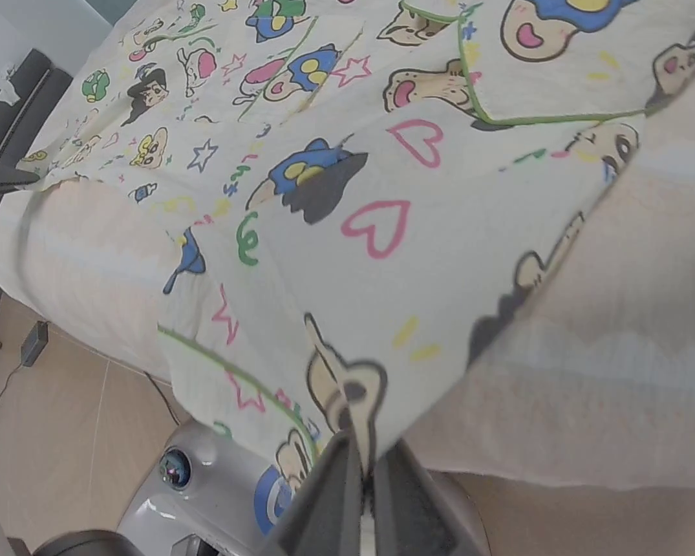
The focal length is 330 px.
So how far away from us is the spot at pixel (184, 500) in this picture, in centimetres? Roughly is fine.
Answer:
32
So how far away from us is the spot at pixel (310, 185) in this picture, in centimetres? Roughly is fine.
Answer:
13
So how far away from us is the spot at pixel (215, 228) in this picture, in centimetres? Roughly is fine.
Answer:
15
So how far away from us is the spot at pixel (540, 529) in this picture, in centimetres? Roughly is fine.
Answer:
39
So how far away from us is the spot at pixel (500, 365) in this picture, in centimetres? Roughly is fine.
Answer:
10
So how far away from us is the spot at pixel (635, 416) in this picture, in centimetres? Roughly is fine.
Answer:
8
